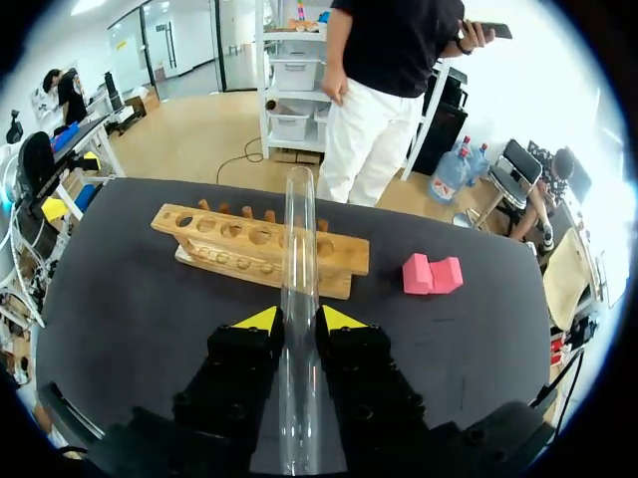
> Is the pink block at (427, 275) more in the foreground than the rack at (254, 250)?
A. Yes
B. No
B. No
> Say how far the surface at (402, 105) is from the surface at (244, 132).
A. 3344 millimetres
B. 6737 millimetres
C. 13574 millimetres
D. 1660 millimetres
D. 1660 millimetres
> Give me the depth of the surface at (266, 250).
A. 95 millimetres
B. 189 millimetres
B. 189 millimetres
